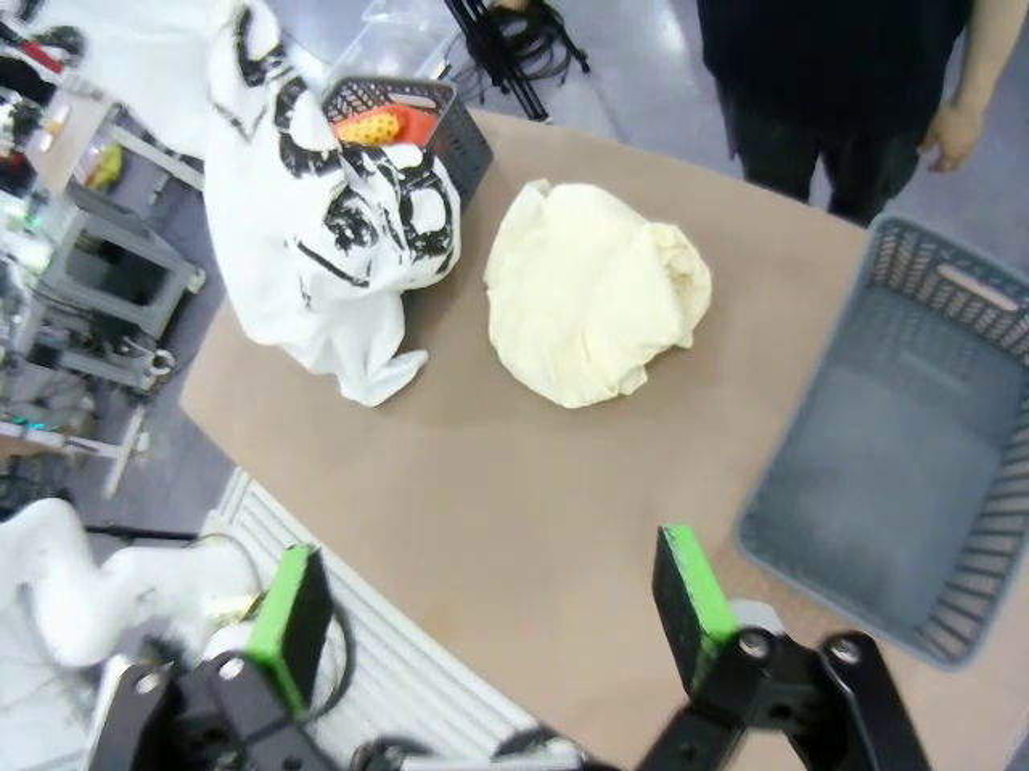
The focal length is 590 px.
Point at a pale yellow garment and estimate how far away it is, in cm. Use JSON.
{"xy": [598, 288], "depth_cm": 54.1}
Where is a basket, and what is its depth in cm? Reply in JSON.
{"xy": [888, 506], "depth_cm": 45.0}
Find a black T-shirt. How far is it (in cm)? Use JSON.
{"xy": [827, 65], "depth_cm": 51.9}
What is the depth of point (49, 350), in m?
1.747
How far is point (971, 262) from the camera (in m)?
0.360
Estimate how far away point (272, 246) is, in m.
0.561
